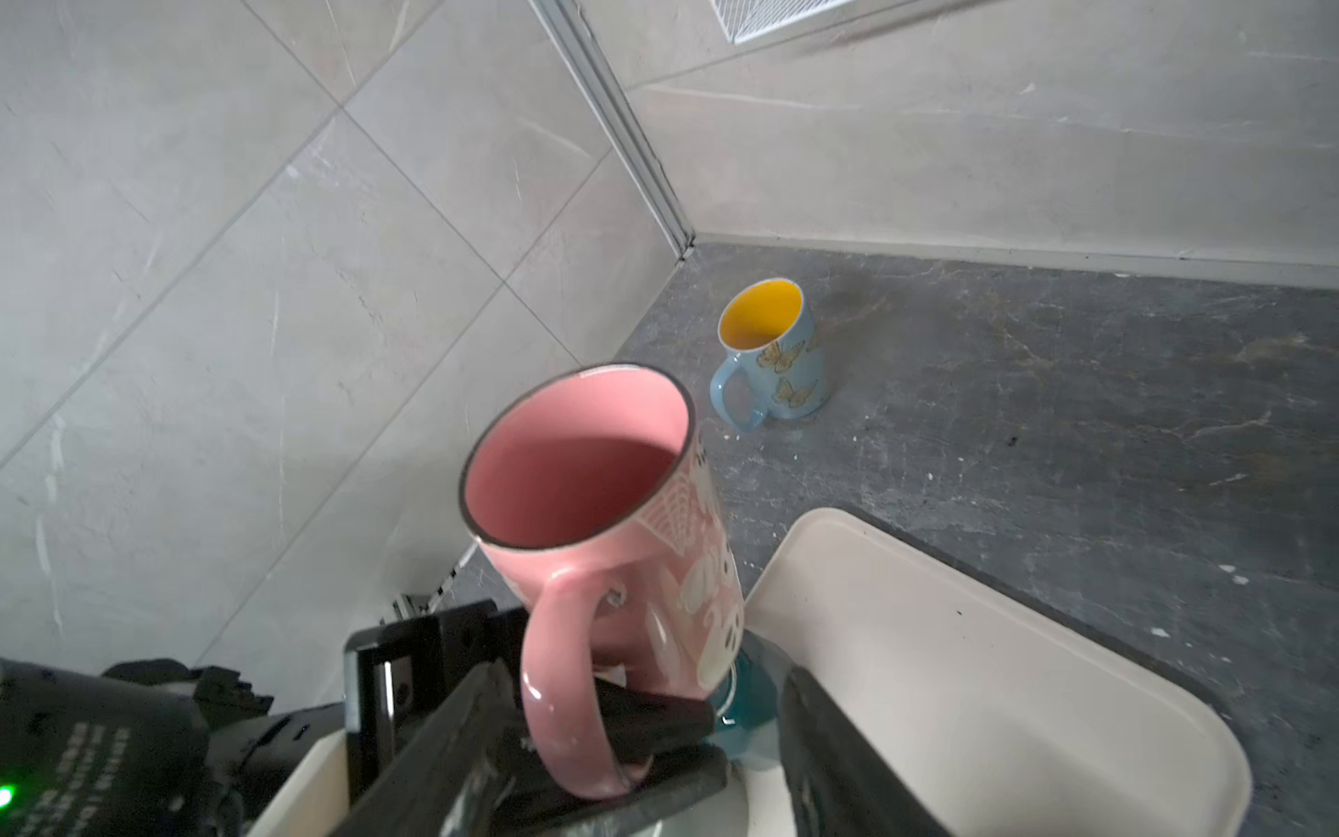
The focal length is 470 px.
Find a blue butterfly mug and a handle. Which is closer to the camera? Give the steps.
Blue butterfly mug: pixel (755, 321), depth ~ 48.9 cm
Handle: pixel (565, 722), depth ~ 11.3 cm
Compare the depths: 11.3 < 48.9
Closer: handle
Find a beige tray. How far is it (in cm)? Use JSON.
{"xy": [1039, 739], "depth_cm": 28.7}
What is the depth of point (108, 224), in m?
0.440
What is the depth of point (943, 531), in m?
0.374
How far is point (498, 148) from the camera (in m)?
0.629
